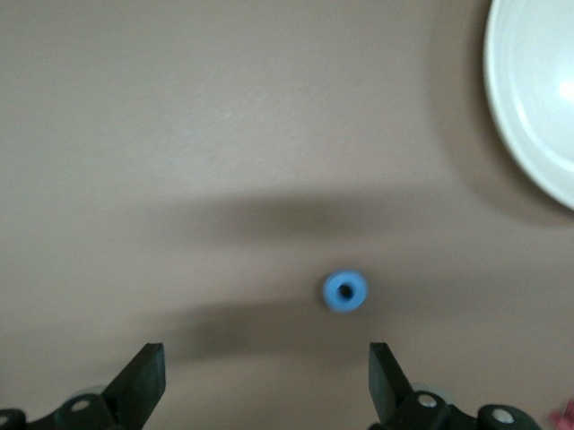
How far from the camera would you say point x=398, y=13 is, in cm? Depth: 20 centimetres.
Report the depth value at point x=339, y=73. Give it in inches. The depth is 8 inches.
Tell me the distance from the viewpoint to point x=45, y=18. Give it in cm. 19 centimetres, roughly.
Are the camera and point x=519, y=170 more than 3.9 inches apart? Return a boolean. True
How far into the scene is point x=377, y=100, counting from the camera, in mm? It's 210 millimetres away.
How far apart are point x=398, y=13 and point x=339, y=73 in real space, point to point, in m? That's roughly 0.05 metres.
